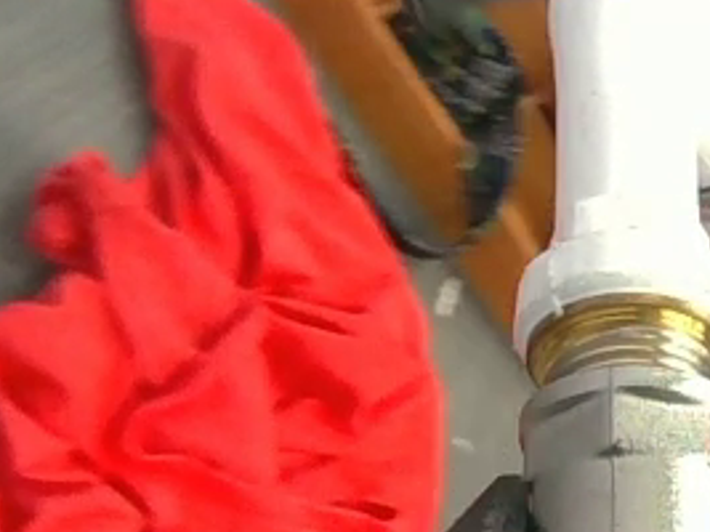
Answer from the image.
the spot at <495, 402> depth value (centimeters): 66.0
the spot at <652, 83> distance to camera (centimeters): 14.3
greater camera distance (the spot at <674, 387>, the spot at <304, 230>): spot at <304, 230>
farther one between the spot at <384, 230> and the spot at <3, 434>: spot at <384, 230>
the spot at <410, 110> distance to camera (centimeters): 66.3
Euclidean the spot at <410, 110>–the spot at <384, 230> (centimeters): 7.0
